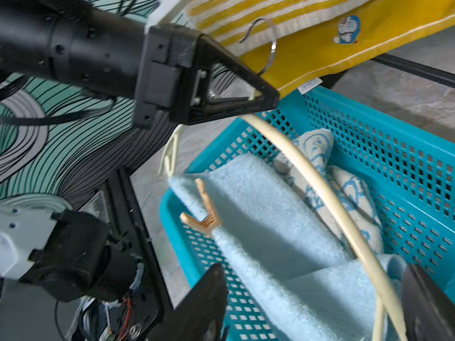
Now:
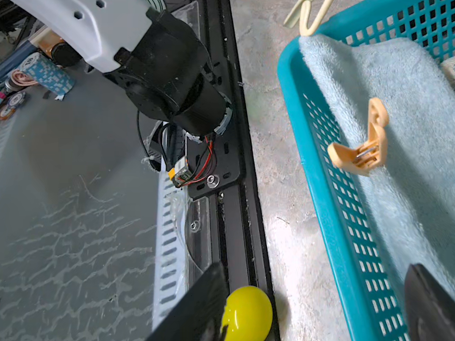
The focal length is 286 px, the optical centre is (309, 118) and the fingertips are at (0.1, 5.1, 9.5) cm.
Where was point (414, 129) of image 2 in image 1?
[250, 205]
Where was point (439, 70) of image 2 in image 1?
[267, 165]
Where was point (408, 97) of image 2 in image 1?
[248, 188]
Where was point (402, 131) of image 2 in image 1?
[244, 209]
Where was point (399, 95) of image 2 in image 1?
[243, 189]
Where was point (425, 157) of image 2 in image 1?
[257, 219]
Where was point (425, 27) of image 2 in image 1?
[255, 143]
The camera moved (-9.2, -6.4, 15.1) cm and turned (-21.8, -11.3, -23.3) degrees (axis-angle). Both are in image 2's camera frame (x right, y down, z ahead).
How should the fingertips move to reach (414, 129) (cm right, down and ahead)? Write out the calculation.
In image 1: (250, 205)
Lens distortion: small
Without the rotation = (250, 205) rotated by (21.8, 11.3, 23.3) degrees = (301, 78)
Disparity in x = 301 − 414 = -113 px
Pixels from centre = 301 − 309 = -8 px
Depth = (focal length × move right − pixels from centre × move ahead) / disparity = (286 × (-9.2) − (-8) × 15.1) / (-113) = (-2631.2 − (-120.8)) / (-113) = -2510.4 / (-113) = 22.2 cm
Right of the camera = (x − centre x) × depth / focal length = (414 − 309) × 22.2 / 286 = 8.2 cm
Down from the camera = (y − centre y) × depth / focal length = (129 − 118) × 22.2 / 286 = 0.9 cm
Offset = (right, down, depth) − fingertips = (8.2, 0.9, 22.2) − (0.1, 5.1, 9.5) = (8.1, -4.2, 12.7) cm
Would closing now pinch that exact spot? no
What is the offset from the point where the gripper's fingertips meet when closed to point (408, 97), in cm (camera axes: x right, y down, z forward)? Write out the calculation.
In image 1: (248, 188)
Lens distortion: small
Without the rotation = (248, 188) rotated by (21.8, 11.3, 23.3) degrees = (305, 62)
Disparity in x = 305 − 408 = -103 px
Pixels from centre = 305 − 309 = -4 px
Depth = (focal length × move right − pixels from centre × move ahead) / disparity = (286 × (-9.2) − (-4) × 15.1) / (-103) = (-2631.2 − (-60.4)) / (-103) = -2570.8 / (-103) = 25.0 cm
Right of the camera = (x − centre x) × depth / focal length = (408 − 309) × 25.0 / 286 = 8.7 cm
Down from the camera = (y − centre y) × depth / focal length = (97 − 118) × 25.0 / 286 = -1.8 cm
Offset = (right, down, depth) − fingertips = (8.7, -1.8, 25.0) − (0.1, 5.1, 9.5) = (8.6, -6.9, 15.5) cm
Would closing now pinch that exact spot? no
